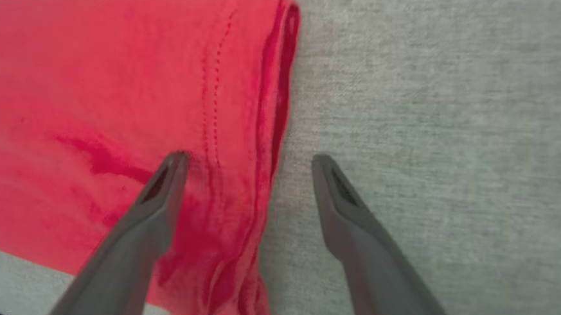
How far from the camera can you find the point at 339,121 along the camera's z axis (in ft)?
0.351

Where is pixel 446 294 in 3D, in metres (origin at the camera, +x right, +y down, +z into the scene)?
(0.052, 0.044, 0.111)

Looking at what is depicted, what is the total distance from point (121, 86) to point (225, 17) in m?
0.050

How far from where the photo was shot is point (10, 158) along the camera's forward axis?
0.464 feet

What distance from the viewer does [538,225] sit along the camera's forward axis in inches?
3.95

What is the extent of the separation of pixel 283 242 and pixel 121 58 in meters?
0.092

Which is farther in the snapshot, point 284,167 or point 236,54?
point 284,167

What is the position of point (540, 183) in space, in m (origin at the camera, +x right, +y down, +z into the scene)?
(0.072, 0.007, 0.098)

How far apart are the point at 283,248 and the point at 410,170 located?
52mm

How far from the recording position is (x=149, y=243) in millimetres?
74

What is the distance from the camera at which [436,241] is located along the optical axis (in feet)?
0.354

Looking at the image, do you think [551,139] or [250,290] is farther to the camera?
[250,290]

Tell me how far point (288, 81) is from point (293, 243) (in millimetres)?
59

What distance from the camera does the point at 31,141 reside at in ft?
0.424

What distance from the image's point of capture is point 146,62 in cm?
10.6

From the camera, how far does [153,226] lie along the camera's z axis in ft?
0.249

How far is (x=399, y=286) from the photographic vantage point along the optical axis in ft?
0.233

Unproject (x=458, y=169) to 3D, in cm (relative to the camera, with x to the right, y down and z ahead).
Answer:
(5.2, 0.3, 10.2)

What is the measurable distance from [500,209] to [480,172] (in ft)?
0.040

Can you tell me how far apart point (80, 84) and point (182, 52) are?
0.170 ft

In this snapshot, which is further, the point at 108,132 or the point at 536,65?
the point at 108,132
